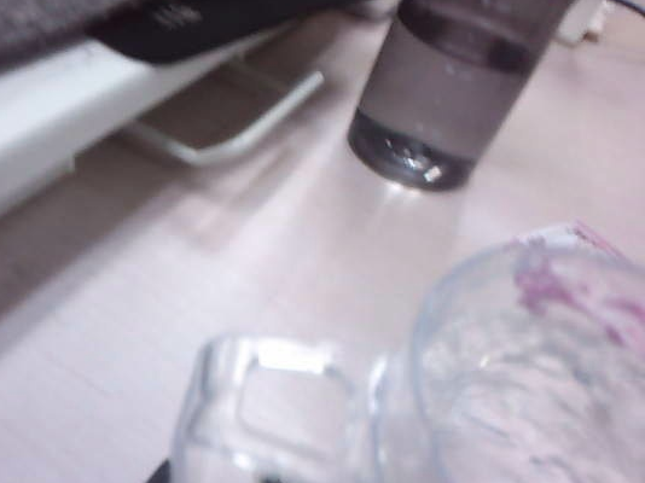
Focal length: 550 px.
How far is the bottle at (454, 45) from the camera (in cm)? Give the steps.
Real span ≈ 6.7 cm
Edge pixels: (397, 7), (522, 90)
Span in pixels = √((522 - 397)² + (90 - 7)²) = 150 px
Depth = focal length × real span / span in pixels = 550 × 6.7 / 150 = 24.6 cm
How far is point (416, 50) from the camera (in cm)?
24.6
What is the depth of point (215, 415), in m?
0.168
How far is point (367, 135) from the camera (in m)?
0.280
